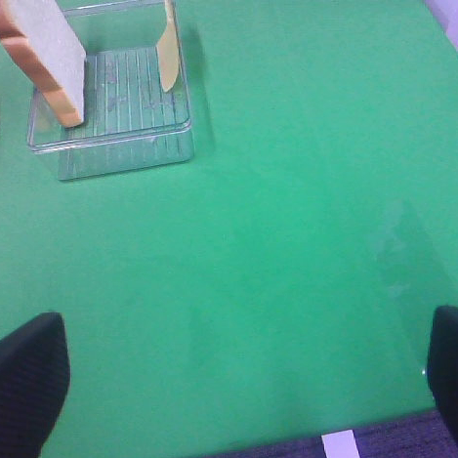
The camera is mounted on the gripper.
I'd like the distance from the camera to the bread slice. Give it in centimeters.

About 39.1 centimetres

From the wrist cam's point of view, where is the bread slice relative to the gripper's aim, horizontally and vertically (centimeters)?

Left: 16.3 centimetres, then up: 7.3 centimetres

